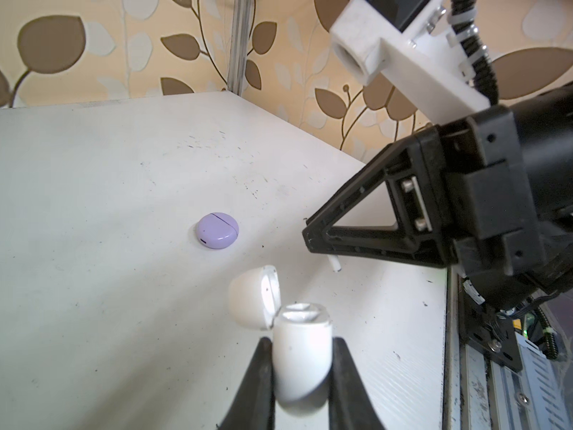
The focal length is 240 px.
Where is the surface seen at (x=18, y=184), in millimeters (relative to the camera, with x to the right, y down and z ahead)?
(-313, -33, 304)

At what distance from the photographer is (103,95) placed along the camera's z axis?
533 mm

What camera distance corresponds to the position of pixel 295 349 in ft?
0.243

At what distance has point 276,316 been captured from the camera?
3.26 inches

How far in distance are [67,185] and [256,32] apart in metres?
0.636

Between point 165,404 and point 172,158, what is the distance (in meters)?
0.337

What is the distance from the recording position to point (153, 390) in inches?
7.43

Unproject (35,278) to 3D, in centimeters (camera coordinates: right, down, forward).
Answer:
(-22.3, 5.3, 23.0)

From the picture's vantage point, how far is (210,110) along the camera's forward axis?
610mm

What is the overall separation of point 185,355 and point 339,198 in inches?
7.17

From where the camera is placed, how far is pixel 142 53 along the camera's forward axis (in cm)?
55.4

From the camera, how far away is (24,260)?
0.787ft

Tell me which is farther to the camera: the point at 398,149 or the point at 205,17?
the point at 205,17

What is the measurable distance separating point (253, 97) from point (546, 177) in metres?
0.819

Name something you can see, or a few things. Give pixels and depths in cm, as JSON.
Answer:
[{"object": "white case", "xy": [303, 357], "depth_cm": 7.3}]

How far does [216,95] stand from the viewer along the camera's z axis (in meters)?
0.703

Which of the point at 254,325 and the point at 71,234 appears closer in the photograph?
the point at 254,325

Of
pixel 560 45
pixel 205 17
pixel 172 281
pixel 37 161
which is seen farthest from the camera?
pixel 205 17
